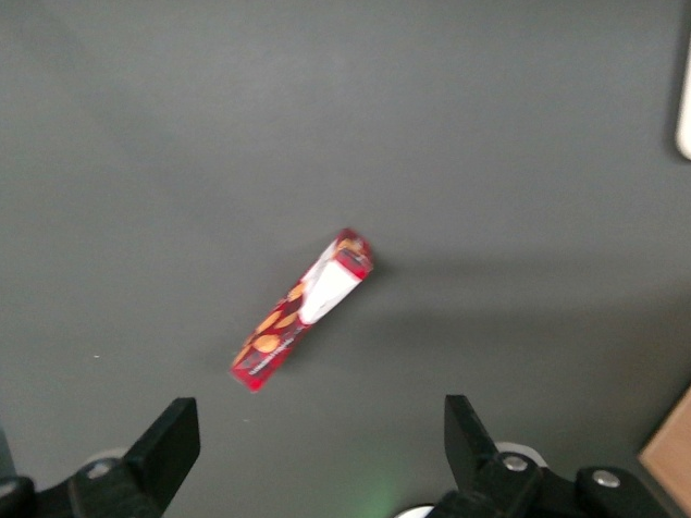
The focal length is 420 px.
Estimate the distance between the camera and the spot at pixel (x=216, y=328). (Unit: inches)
23.7 inches.
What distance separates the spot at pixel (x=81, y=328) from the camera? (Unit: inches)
24.3 inches.
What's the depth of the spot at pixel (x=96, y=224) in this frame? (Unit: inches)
22.6 inches.
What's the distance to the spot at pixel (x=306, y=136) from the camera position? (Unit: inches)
20.8 inches.
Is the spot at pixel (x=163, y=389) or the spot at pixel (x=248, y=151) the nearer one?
The spot at pixel (x=248, y=151).
